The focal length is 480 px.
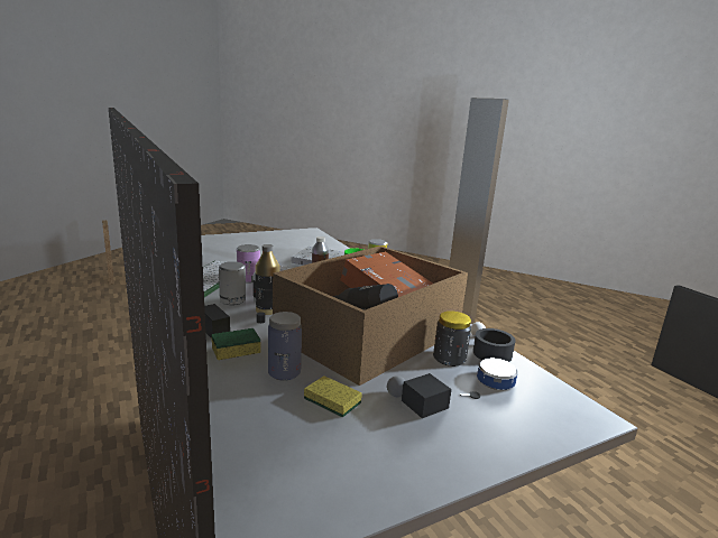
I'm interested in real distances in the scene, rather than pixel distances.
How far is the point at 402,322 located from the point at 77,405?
6.368ft

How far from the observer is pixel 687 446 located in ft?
7.470

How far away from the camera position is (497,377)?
1.036 meters

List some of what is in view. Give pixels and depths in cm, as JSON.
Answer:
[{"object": "box", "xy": [215, 319], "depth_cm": 116.8}, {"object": "sponge", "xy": [236, 343], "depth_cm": 109.8}, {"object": "jar", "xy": [452, 339], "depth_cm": 110.4}, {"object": "can", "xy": [248, 259], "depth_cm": 152.5}]

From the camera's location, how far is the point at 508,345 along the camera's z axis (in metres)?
1.145

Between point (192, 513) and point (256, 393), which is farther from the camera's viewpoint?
point (256, 393)

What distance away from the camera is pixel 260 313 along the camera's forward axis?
1.289 m

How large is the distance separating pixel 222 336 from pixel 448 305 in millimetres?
557

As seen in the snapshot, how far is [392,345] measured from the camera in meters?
1.082

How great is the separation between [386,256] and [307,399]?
1.685ft

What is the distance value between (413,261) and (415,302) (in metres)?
0.273

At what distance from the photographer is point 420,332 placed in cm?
115.7

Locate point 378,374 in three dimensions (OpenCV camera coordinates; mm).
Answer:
(44, 236, 1073)

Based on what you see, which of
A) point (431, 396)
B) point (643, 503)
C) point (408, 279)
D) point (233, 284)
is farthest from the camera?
point (643, 503)

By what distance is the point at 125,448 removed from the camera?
2.031 metres

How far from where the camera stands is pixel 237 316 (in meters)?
1.314

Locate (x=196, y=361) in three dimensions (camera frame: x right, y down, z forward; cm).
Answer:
(-15.4, 8.8, 45.8)
